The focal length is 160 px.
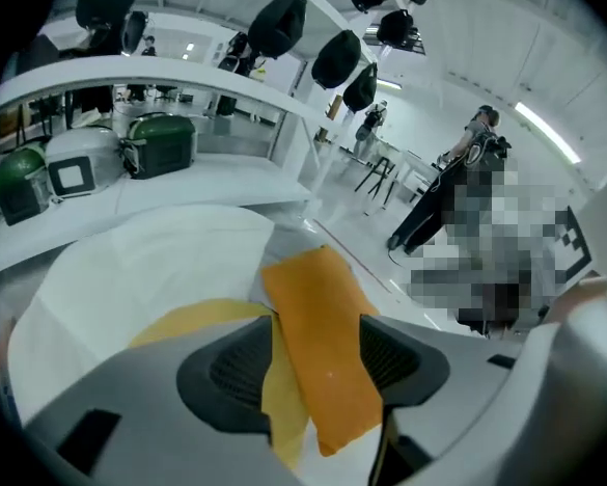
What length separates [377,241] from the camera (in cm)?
125.5

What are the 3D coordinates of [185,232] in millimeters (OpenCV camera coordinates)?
(-337, -29, 396)

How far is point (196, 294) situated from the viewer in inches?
11.89

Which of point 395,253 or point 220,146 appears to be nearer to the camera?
point 220,146

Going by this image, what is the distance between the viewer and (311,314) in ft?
0.886

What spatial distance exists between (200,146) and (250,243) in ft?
2.979

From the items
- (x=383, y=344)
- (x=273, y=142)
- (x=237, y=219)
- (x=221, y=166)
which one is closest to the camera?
(x=383, y=344)

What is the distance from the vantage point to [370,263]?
3.226ft

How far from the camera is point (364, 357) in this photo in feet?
0.270

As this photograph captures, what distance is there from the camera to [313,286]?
294 mm

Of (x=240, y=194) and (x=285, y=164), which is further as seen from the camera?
(x=285, y=164)

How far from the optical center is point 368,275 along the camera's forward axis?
87.9 centimetres

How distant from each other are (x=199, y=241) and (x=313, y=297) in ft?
1.115

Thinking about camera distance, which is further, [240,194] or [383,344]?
[240,194]

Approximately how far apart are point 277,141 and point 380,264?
4.034 ft

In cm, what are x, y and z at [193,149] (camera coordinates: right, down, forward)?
(-57.1, -47.3, 65.2)

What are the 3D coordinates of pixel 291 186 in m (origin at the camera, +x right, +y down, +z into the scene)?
(-0.080, -0.349, 0.938)

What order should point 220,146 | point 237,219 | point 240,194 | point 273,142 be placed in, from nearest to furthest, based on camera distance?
point 237,219 → point 240,194 → point 220,146 → point 273,142

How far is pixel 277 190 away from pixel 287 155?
50.7cm

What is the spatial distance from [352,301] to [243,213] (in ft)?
1.432

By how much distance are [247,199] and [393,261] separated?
1.108 meters

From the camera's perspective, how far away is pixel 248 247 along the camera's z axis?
1.438 ft

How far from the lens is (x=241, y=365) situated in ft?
0.204
